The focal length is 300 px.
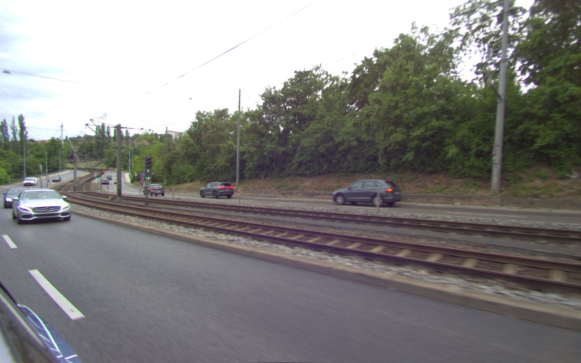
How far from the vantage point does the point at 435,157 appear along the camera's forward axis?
799 inches

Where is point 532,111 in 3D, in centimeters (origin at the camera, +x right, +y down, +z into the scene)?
(1349, -369, 1650)

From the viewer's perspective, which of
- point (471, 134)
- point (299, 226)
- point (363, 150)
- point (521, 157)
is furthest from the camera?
point (363, 150)

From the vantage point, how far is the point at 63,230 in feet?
33.7

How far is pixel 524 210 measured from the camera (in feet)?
48.7

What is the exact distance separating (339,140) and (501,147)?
11.0 metres

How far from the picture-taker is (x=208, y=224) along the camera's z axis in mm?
12288

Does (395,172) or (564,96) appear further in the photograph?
(395,172)

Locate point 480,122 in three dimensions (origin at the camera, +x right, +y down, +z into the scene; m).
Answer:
(11.86, -3.41, 18.36)

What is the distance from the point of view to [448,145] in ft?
62.6

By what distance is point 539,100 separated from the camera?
16.4 metres

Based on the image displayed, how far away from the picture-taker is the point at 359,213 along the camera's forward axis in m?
13.2

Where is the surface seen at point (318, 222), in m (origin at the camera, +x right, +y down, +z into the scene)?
(1.14, 1.42, 10.58)

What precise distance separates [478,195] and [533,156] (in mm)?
3751

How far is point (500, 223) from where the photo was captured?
9.75 m

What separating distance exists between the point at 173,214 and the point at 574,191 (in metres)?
19.7

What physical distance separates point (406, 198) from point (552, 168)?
7693 mm

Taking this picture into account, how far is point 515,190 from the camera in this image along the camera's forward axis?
16190mm

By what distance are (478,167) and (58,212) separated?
74.9 ft

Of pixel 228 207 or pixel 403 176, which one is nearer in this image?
pixel 228 207

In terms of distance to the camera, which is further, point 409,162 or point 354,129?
point 354,129

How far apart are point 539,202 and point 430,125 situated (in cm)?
677

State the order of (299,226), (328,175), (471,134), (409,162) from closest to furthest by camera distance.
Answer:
(299,226), (471,134), (409,162), (328,175)
